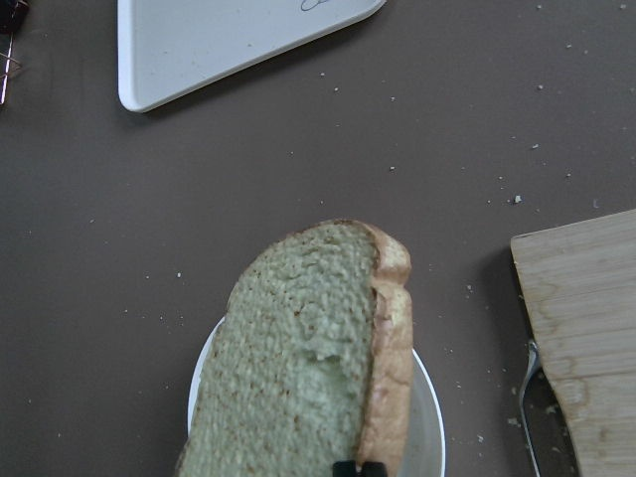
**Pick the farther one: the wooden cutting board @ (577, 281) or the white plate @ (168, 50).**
Between the wooden cutting board @ (577, 281) and the white plate @ (168, 50), the object deeper in the scene is the white plate.

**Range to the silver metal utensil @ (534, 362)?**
Measured from the camera, the silver metal utensil @ (534, 362) is 10.7 in away.

